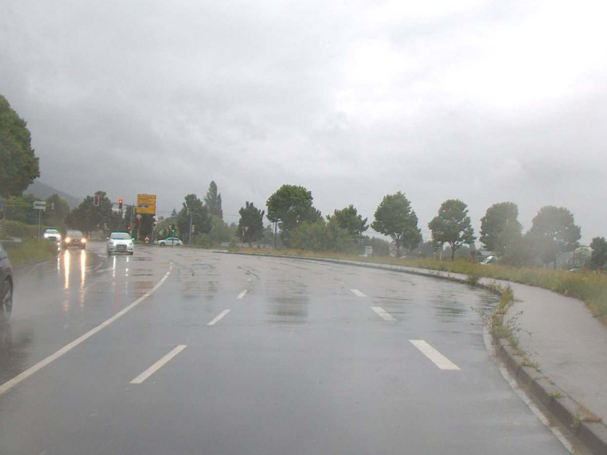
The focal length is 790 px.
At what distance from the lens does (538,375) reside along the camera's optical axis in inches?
329

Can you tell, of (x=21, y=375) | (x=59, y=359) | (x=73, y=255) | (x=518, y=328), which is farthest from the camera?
(x=73, y=255)

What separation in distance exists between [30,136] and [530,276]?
146 feet

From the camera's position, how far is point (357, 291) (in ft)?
75.5

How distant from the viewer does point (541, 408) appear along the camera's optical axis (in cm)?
731

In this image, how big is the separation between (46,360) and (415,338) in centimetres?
578

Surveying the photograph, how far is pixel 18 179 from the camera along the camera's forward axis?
6195 cm

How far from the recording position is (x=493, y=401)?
7.64 m

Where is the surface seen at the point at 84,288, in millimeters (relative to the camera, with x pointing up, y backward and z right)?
(-1527, -20767, -5722)

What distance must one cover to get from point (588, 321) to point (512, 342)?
3.74 meters

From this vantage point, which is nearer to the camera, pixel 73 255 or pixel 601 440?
pixel 601 440

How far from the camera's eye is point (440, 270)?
4052cm

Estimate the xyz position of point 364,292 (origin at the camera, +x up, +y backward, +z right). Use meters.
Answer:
(-1.78, -22.58, 1.75)

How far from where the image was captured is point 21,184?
7056cm

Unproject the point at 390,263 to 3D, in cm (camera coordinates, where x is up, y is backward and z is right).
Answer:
(-236, -5460, 602)

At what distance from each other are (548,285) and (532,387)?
21.8 m

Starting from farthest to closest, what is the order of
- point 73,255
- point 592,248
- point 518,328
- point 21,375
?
point 73,255
point 518,328
point 592,248
point 21,375

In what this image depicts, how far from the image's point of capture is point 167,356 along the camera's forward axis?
10123 millimetres

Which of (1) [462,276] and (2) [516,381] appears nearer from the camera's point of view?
(2) [516,381]

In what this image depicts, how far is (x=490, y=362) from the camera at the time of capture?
10.1 metres

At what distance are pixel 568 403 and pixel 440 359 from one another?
3.45 m

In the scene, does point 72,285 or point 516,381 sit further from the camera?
point 72,285

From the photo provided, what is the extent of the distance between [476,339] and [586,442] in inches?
254
